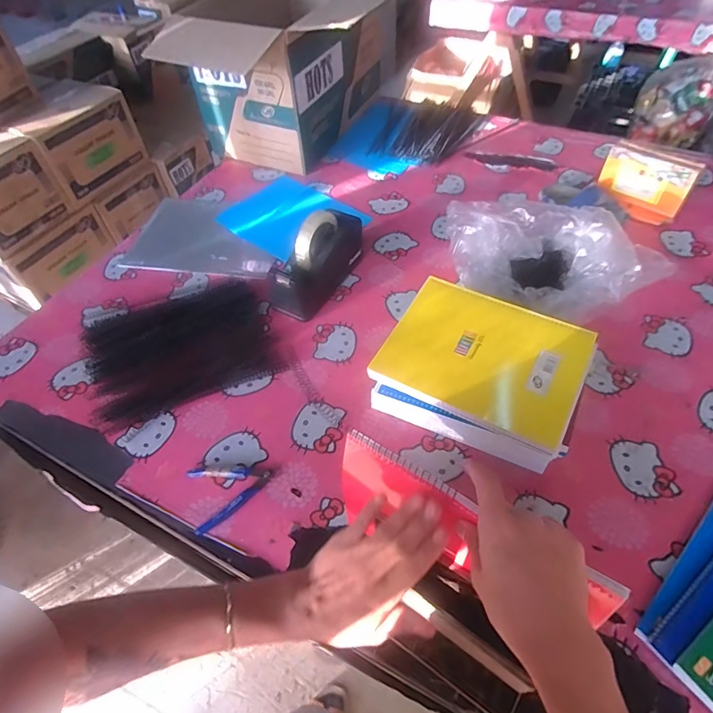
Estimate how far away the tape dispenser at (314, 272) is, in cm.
80.4
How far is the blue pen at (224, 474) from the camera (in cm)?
62.5
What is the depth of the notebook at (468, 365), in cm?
62.2
